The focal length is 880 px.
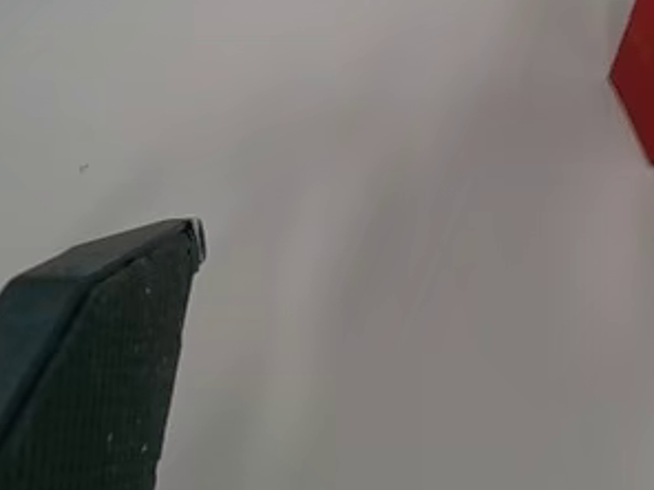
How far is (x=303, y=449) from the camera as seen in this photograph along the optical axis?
0.162 meters

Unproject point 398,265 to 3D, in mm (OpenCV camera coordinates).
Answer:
(15, 4, 187)

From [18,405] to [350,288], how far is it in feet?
0.390

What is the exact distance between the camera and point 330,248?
18.8 cm

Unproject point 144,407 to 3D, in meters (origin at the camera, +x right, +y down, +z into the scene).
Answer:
(-0.017, 0.016, 0.090)

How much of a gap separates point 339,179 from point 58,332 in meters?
0.127

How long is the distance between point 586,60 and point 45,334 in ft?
0.600

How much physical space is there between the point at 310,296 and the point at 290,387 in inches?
0.79

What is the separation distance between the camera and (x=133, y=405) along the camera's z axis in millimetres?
87

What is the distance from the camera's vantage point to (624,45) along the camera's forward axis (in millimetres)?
204

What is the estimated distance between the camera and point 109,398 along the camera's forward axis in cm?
8.1

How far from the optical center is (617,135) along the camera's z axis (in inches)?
8.25

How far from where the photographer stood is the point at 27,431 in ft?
0.221

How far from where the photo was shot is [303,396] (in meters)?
0.170

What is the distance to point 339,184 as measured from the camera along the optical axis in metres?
0.196

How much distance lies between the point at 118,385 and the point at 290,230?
0.108 meters

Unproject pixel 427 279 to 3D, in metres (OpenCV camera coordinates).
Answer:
(0.021, 0.007, 0.185)
